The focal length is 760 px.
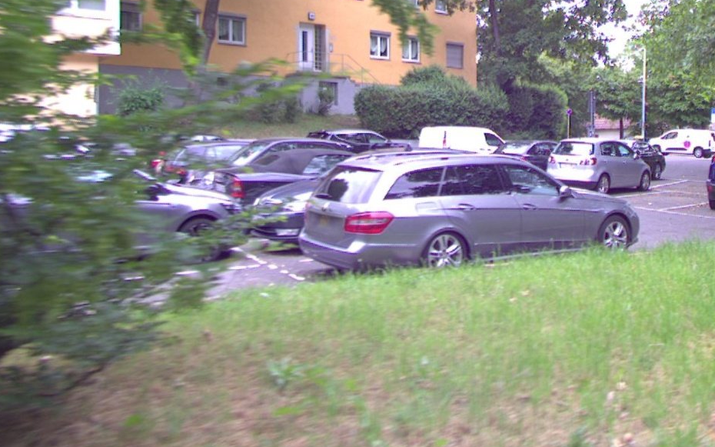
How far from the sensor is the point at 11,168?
2.93 m

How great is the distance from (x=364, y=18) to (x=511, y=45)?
7987 millimetres

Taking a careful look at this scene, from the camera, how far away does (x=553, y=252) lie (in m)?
8.69

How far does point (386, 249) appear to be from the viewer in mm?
8457

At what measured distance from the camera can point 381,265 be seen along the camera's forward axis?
294 inches

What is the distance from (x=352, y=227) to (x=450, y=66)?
3344cm

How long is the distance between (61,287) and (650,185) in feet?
61.3

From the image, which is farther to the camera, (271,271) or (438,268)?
(271,271)

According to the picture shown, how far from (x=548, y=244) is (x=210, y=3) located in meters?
21.8

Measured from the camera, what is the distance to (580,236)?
9777mm

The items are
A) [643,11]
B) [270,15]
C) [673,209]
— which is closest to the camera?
[673,209]

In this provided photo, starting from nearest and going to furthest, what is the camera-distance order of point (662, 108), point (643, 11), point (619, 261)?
point (619, 261)
point (643, 11)
point (662, 108)

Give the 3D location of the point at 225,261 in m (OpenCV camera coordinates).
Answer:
(-1.68, 0.45, 10.41)

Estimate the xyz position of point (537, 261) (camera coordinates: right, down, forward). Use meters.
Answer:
(1.83, 0.37, 7.61)

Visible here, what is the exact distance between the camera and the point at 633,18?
3849 centimetres

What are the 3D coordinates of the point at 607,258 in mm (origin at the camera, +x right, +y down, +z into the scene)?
(2659, 371, 7914)

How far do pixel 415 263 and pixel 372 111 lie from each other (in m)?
23.5

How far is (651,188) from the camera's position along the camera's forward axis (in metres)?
22.4

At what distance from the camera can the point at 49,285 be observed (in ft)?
29.6

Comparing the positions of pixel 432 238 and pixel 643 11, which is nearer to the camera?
pixel 432 238

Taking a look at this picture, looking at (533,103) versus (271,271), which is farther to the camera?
(533,103)

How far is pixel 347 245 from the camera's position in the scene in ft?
28.3

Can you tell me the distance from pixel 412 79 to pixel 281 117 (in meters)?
6.39
